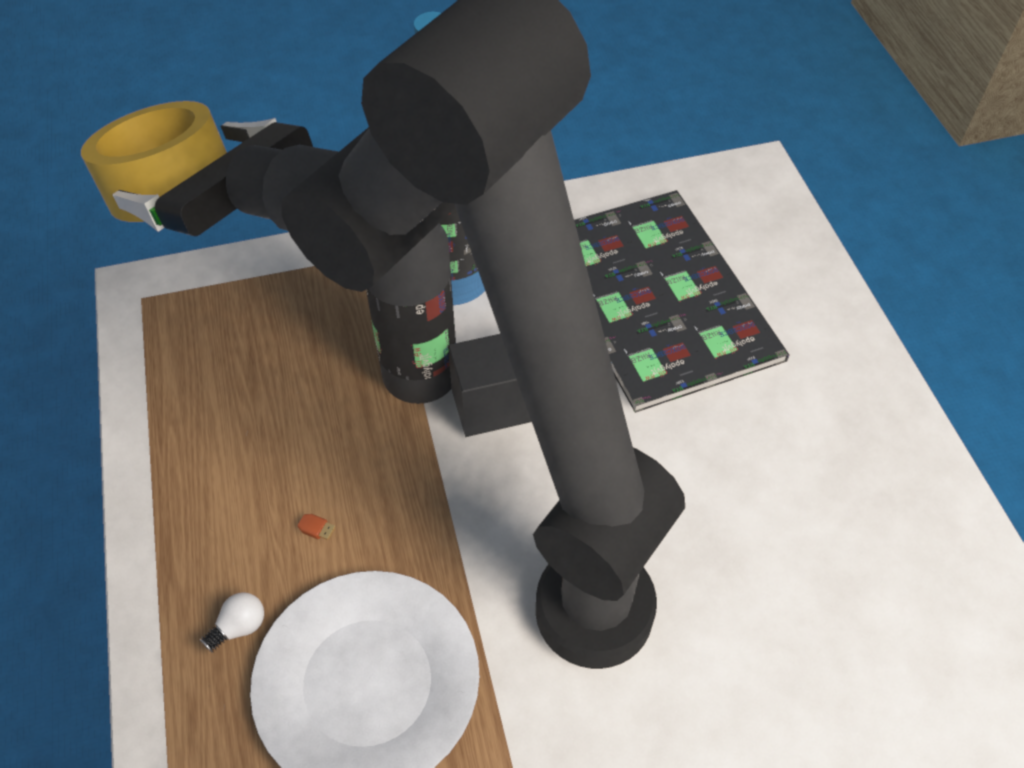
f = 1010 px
In this photo, of the plate seen at column 365, row 676 and the surface at column 639, row 223, the more distant one is the surface at column 639, row 223.
Relative to the camera, the book seen at column 670, row 303 sits at a depth of 1.043 m.
From the camera's viewpoint, the closer of the plug seen at column 315, row 527 and the surface at column 479, row 295 is the plug seen at column 315, row 527.
Depth-wise, of the surface at column 398, row 689 and the surface at column 755, row 357, the nearer is the surface at column 398, row 689.
The vector from the book seen at column 670, row 303 to the plate seen at column 365, row 676 has a length of 0.481 m.
